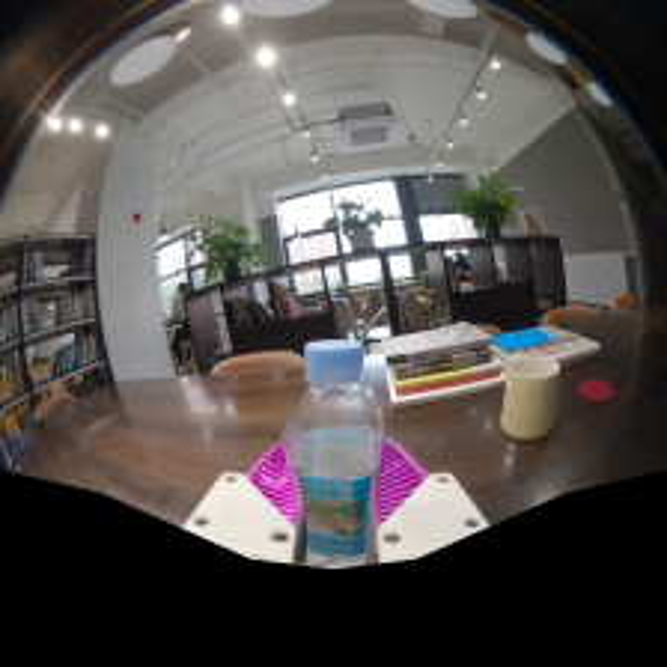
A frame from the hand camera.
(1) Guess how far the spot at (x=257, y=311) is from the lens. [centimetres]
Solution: 177.8 cm
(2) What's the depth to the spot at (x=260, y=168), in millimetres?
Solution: 4945 mm
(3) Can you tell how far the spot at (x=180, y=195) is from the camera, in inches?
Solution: 191.2 in
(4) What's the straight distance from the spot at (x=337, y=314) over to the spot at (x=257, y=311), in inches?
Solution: 22.6 in
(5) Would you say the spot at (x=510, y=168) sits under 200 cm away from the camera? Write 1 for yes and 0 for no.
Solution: 0
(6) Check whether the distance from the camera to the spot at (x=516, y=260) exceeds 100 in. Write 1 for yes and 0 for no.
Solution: 0
